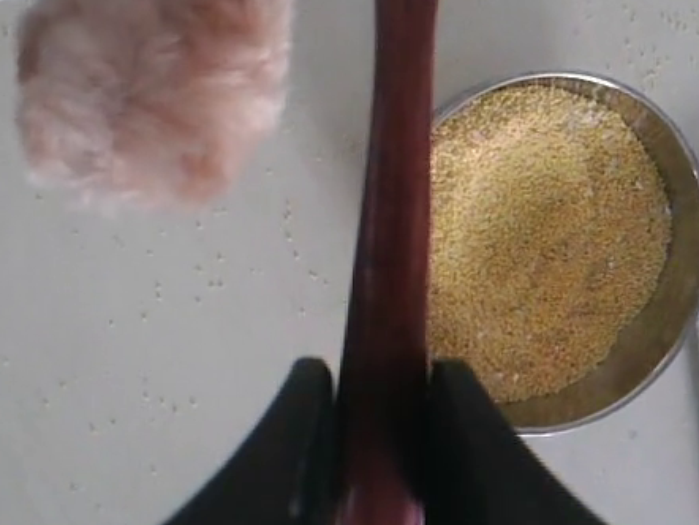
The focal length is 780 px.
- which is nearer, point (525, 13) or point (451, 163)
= point (451, 163)
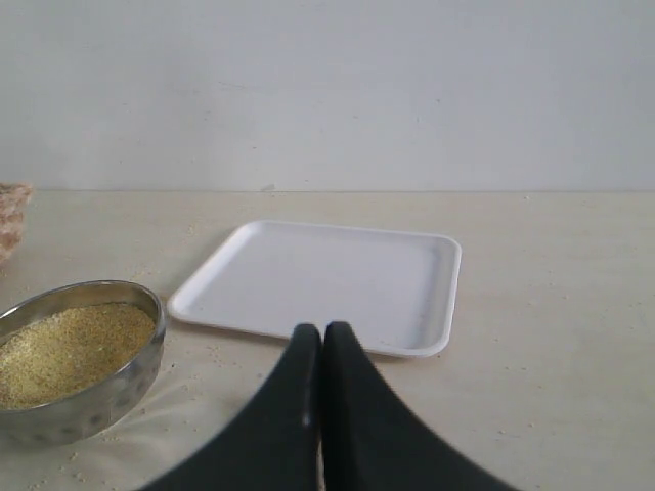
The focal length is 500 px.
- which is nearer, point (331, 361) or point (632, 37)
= point (331, 361)
